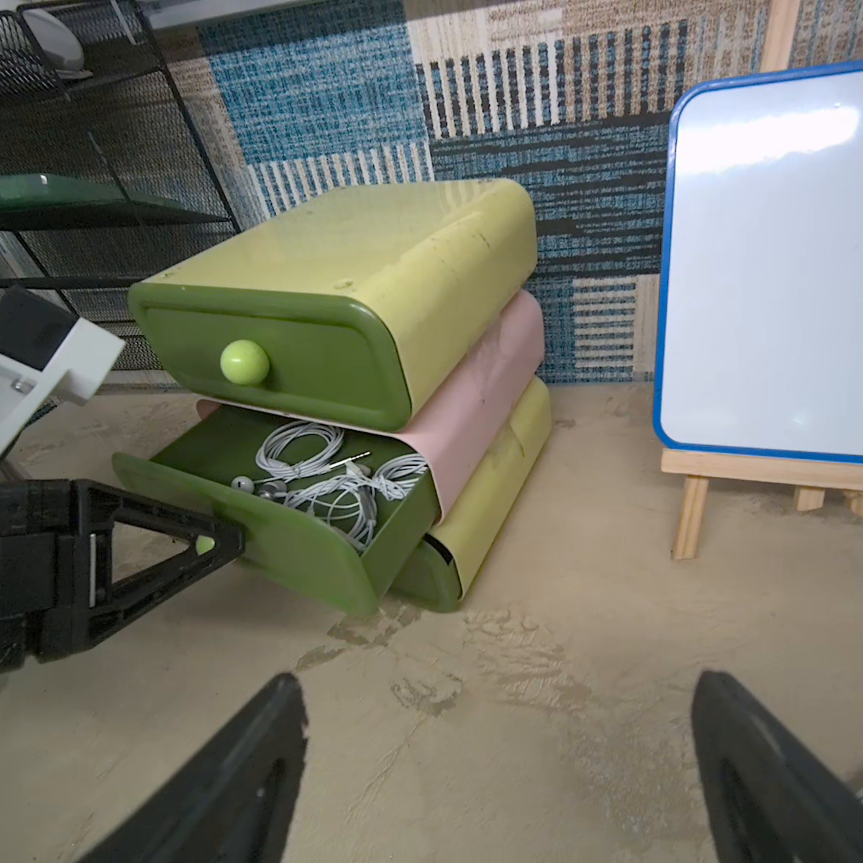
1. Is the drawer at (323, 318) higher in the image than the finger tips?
yes
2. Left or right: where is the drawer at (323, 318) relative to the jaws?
left
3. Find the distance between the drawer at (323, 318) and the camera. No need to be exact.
0.24 meters
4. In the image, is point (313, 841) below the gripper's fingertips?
yes
